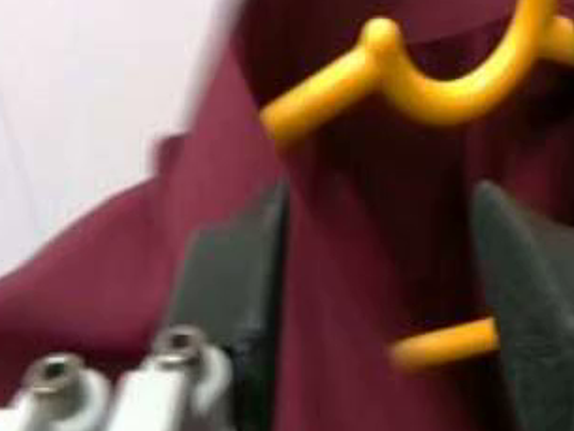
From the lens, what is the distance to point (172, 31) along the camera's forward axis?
71.6 centimetres

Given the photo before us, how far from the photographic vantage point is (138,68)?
27.79 inches

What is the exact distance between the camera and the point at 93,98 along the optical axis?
0.691 meters

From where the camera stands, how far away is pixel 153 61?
2.329 feet

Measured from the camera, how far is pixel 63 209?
687mm
